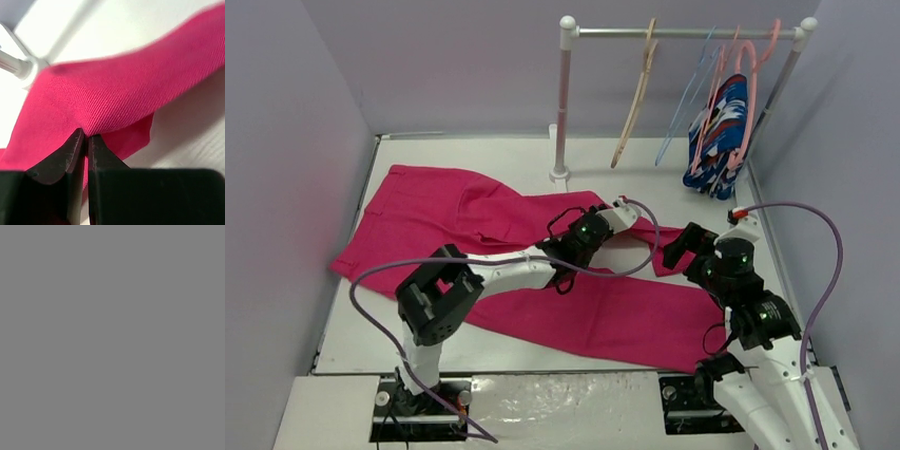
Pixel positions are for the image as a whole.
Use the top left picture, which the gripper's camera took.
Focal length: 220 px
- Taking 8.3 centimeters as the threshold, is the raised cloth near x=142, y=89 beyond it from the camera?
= Yes
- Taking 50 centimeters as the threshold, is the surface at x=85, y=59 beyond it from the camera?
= No
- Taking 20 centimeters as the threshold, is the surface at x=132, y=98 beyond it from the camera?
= No
